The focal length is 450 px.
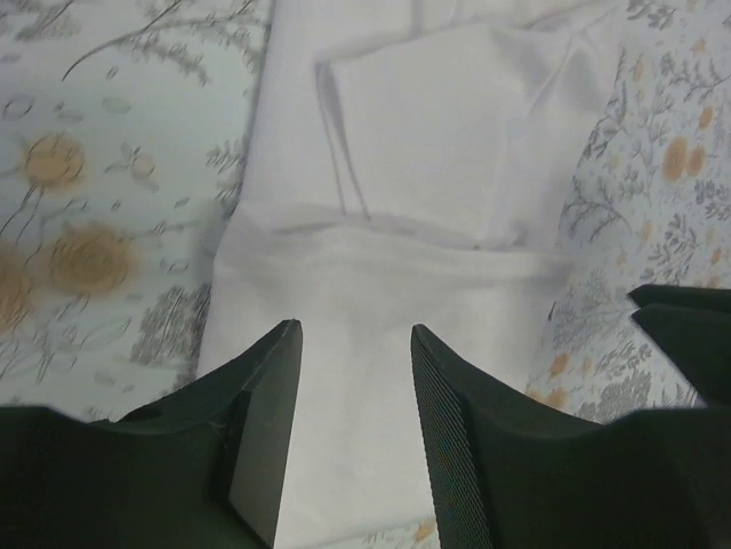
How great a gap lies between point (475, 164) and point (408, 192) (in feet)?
0.17

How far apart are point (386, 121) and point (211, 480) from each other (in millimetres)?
200

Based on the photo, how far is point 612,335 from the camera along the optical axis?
1.360 feet

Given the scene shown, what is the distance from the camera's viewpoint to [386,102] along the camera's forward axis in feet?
0.74

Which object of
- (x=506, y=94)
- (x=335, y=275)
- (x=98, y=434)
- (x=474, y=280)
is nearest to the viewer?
(x=98, y=434)

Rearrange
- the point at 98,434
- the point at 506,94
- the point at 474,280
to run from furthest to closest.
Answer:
the point at 474,280, the point at 506,94, the point at 98,434

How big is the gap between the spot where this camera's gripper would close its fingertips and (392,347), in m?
0.13

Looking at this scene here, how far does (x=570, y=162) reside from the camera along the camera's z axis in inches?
12.45

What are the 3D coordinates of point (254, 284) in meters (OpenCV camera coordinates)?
(-0.049, 0.003, 0.214)

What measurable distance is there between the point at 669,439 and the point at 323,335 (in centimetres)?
21.5

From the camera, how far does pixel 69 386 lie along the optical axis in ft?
0.60

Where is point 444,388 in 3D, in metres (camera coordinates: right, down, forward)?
(0.019, 0.023, 0.095)

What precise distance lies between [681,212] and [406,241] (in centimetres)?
33.2

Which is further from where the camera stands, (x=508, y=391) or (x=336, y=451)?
(x=336, y=451)

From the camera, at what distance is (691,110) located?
385mm

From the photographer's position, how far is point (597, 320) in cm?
39.3

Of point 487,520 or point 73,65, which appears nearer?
point 487,520

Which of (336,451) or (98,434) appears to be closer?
(98,434)

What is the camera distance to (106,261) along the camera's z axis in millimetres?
179

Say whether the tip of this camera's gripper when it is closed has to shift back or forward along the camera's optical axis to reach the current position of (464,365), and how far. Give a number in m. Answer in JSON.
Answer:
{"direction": "back", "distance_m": 0.044}

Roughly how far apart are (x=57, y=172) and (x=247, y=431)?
13.6 centimetres

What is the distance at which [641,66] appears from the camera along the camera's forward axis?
0.33 metres

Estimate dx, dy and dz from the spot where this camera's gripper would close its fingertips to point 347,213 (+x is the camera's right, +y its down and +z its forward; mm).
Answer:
(-3, -52, 81)

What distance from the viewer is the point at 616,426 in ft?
0.13

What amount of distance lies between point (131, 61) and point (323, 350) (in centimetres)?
15.9

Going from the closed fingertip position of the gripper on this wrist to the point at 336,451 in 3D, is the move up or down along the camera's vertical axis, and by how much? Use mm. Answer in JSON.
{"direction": "down", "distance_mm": 86}

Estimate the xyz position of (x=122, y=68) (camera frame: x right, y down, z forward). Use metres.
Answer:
(-0.087, -0.078, 0.165)
